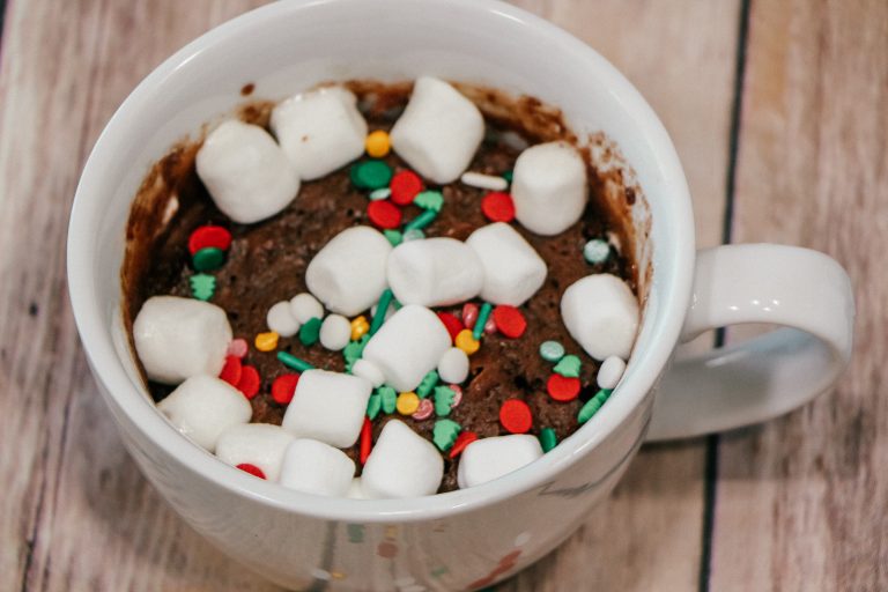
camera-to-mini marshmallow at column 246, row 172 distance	29 centimetres
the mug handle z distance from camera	28 centimetres
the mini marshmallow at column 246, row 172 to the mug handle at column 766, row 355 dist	8 centimetres
